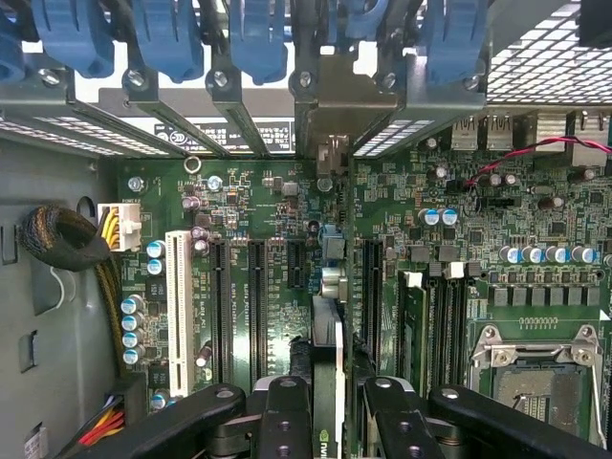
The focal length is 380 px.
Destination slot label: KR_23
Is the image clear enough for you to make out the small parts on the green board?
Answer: Yes, the board is evenly lit and mostly in focus, so its small parts can be made out.
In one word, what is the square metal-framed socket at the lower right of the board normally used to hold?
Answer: Processor
Depth check: which is nearer the camera, the pale metal bracket at (332, 106) or the green motherboard at (259, 201)?
Answer: Looking at the pale metal bracket at (332, 106) and the green motherboard at (259, 201), the camera sits closer to the pale metal bracket.
What's the straight distance from the gpu at (327, 335) over to the processor socket at (535, 383) in millimetres?
Answer: The distance of the gpu at (327, 335) from the processor socket at (535, 383) is about 149 millimetres.
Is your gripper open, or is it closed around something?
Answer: It is closed around an upright card.
Estimate how far from the lens pixel (267, 38) is. Measure in millimetres.
Answer: The depth of pixel (267, 38) is 78 millimetres.
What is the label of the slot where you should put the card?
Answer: The destination slot label is KR_23.
Which is farther away in this picture, the gpu at (327, 335) or the processor socket at (535, 383)?
Answer: Between the gpu at (327, 335) and the processor socket at (535, 383), the object deeper in the scene is the processor socket.
